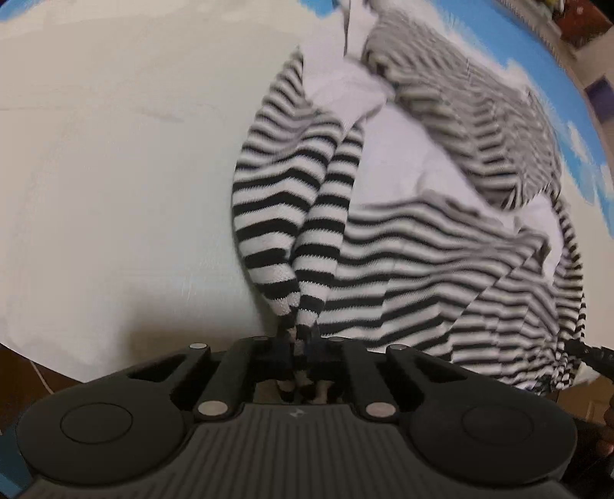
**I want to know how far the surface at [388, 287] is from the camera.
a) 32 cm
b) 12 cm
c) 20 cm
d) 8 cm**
c)

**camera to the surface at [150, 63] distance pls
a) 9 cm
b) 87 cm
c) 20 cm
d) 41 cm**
c)

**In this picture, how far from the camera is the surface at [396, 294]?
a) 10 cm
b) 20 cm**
b)

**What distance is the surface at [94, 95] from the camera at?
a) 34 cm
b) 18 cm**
b)

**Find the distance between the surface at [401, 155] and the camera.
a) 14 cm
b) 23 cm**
b)

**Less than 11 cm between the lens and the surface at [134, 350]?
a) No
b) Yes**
a)

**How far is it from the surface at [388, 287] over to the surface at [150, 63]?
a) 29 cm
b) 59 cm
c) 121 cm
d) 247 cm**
a)

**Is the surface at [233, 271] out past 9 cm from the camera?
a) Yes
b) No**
a)

